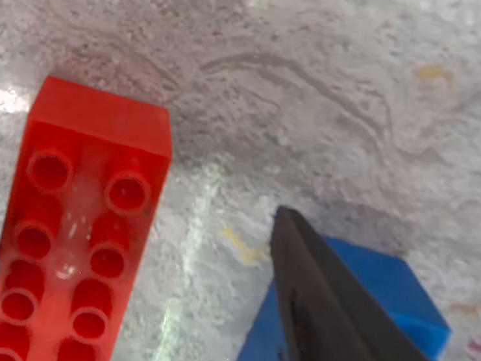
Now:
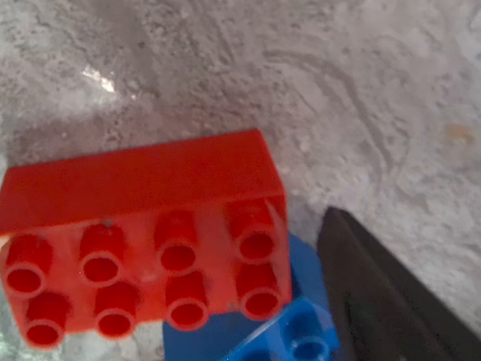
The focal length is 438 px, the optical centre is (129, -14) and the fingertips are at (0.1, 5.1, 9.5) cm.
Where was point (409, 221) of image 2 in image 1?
[432, 181]
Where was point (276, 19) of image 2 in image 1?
[197, 34]
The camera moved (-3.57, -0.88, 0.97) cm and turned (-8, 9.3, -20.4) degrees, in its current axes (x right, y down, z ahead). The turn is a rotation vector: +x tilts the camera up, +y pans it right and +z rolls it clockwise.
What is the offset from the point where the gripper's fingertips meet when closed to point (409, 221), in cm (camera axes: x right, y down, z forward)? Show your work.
In image 1: (432, 181)
Lens distortion: small
With the camera's turn undone = (432, 181) rotated by (8, -9.3, 20.4) degrees = (261, 169)
Parallax in x = 261 - 409 = -148 px
Pixels from centre = 261 - 129 = 132 px
Depth = (focal length * move right - pixels from centre * move ahead) / parallax = (438 * (-3.57) - 132 * 0.97) / (-148) = (-1563.66 - 128.04) / (-148) = -1691.7 / (-148) = 11.4 cm
Right of the camera ≈ 7.3 cm
Down from the camera ≈ 5.7 cm
From the fingertips = (right, down, depth) - fingertips = (7.3, 5.7, 11.4) - (0.1, 5.1, 9.5) = (7.2, 0.6, 1.9) cm
Between the fingers? no
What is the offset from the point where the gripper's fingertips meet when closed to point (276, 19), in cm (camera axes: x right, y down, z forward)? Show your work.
In image 1: (197, 34)
Lens distortion: small
With the camera's turn undone = (197, 34) rotated by (8, -9.3, 20.4) degrees = (117, -19)
Parallax in x = 117 - 276 = -159 px
Pixels from centre = 117 - 129 = -12 px
Depth = (focal length * move right - pixels from centre * move ahead) / parallax = (438 * (-3.57) - (-12) * 0.97) / (-159) = (-1563.66 - (-11.64)) / (-159) = -1552.02 / (-159) = 9.8 cm
Right of the camera = (x - centre x) * depth / focal length = (276 - 129) * 9.8 / 438 = 3.3 cm
Down from the camera = (y - centre y) * depth / focal length = (19 - (-14)) * 9.8 / 438 = 0.7 cm
From the fingertips = (right, down, depth) - fingertips = (3.3, 0.7, 9.8) - (0.1, 5.1, 9.5) = (3.2, -4.4, 0.3) cm
Between the fingers? no
